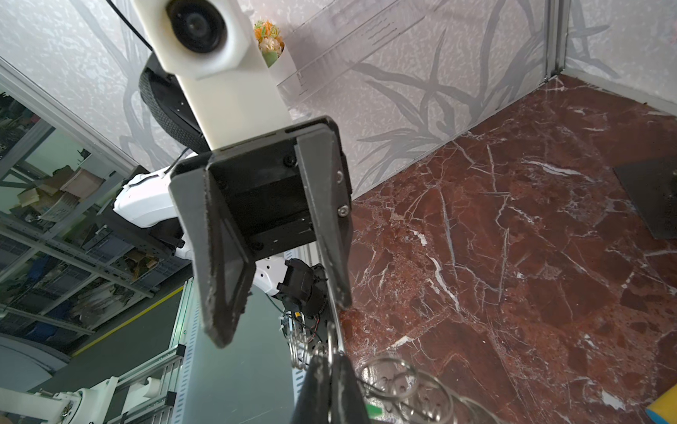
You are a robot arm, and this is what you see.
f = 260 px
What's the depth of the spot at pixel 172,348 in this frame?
29 in

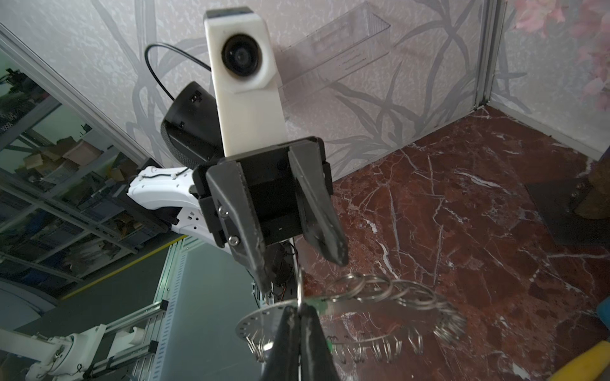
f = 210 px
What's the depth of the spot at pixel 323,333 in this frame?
3 in

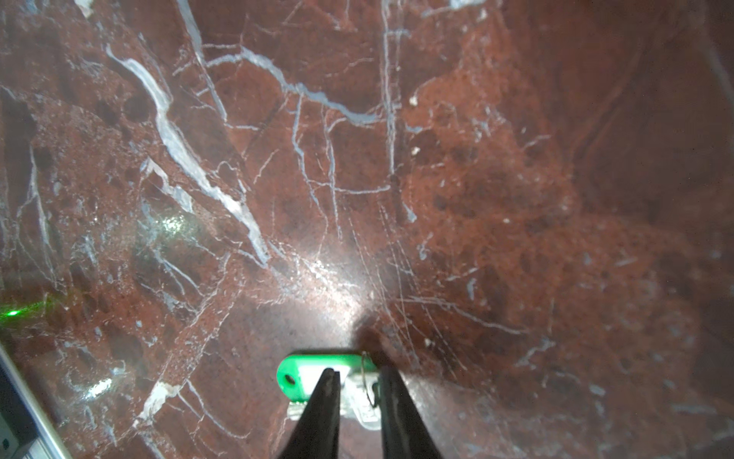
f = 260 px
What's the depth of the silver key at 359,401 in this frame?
4 in

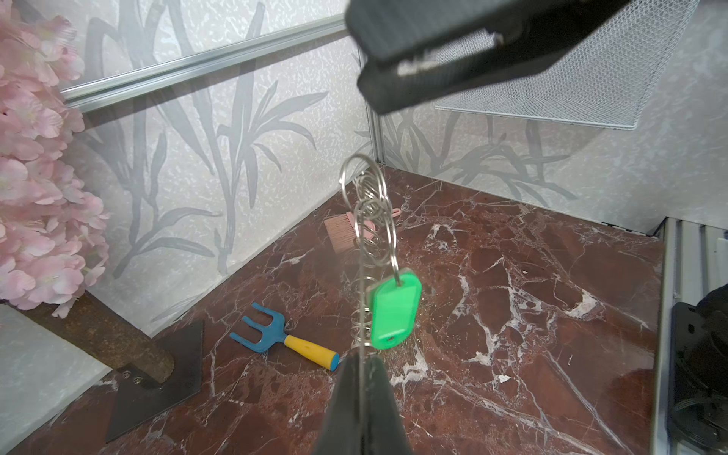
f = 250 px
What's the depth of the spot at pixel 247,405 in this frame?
16 in

